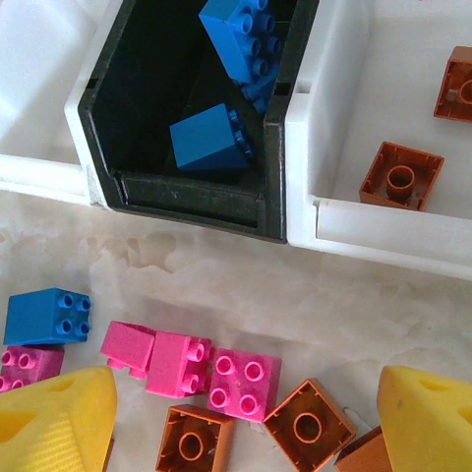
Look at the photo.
Camera's view: is rightward or leftward the way to push the magenta-pink lego brick at <246, 379> so it ends up touching the blue brick at <51, 315>?
Options: leftward | rightward
Answer: leftward
In the camera view, does sliding the magenta-pink lego brick at <246, 379> toward the blue brick at <51, 315> mean moving it right or left?
Options: left | right
Answer: left
The pink lego at <27, 366> would fall on which page of a book spread, right or left, if the image is printed as-is?
Options: left | right
Answer: left
